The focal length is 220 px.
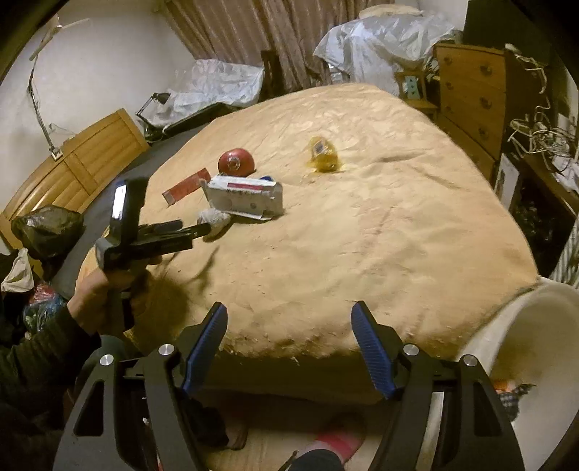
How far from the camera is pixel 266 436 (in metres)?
0.481

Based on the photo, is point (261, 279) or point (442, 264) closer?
point (442, 264)

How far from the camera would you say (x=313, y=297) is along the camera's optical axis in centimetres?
22.1

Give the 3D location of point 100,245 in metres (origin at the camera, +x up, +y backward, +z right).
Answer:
(0.001, -0.194, -0.225)

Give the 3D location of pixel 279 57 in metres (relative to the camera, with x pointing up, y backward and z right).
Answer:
(1.986, -1.711, -0.094)

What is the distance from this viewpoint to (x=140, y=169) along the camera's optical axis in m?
1.071

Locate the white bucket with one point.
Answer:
(524, 362)

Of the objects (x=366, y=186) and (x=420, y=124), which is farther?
(x=420, y=124)

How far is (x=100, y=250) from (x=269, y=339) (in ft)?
0.709

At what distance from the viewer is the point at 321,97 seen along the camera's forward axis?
34.41 inches

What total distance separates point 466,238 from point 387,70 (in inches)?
71.79

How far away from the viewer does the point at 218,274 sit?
28.4 cm

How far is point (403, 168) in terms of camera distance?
31.8cm

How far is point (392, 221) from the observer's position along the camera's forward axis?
25.0 cm

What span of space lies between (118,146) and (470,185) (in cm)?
212.5

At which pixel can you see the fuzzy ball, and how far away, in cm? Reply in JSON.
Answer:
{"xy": [214, 219], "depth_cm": 33.4}

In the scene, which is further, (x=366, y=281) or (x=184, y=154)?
(x=184, y=154)

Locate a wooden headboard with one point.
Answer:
(72, 167)

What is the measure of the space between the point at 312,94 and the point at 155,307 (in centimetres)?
118.8

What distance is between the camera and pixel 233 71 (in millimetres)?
1790
